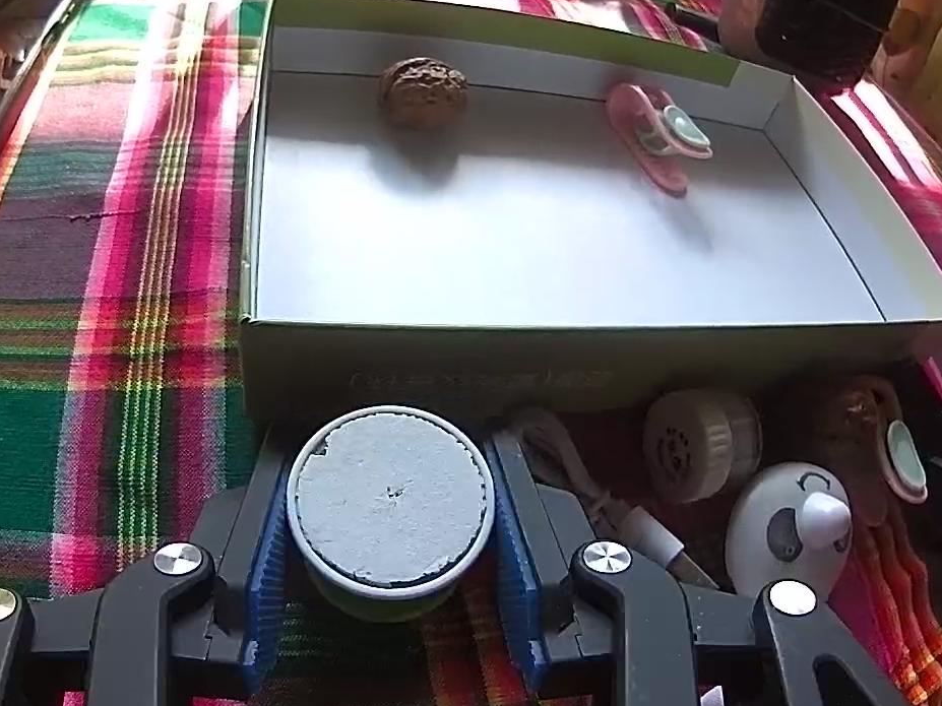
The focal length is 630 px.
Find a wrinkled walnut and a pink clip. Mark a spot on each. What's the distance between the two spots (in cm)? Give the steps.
Wrinkled walnut: at (423, 87), depth ≈ 19.7 cm
Pink clip: at (660, 133), depth ≈ 21.2 cm
Difference in the image plane ≈ 9.0 cm
Depth difference = 21.2 - 19.7 = 1.5 cm
Distance = sqrt(difference in the image plane^2 + depth difference^2) = sqrt(9.0^2 + 1.5^2) = 9.1 cm
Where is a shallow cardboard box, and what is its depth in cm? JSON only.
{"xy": [553, 346], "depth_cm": 12.2}
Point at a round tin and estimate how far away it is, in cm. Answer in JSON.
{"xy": [390, 509], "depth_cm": 9.4}
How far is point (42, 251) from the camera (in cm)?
15.8
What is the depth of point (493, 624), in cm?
11.4
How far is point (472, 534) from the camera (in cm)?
9.2
